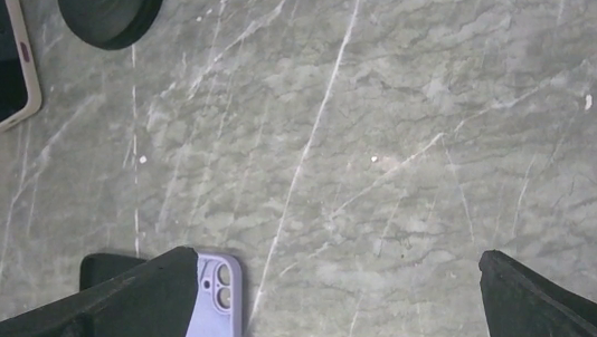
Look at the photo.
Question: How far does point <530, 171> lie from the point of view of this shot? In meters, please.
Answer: Looks like 0.266 meters.

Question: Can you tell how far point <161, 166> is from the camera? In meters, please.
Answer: I'd say 0.404 meters.

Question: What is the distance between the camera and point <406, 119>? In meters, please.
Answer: I'd say 0.304 meters.

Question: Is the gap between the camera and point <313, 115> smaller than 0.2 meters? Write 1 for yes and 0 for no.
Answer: 0

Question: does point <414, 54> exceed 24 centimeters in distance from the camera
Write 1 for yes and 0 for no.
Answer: 1

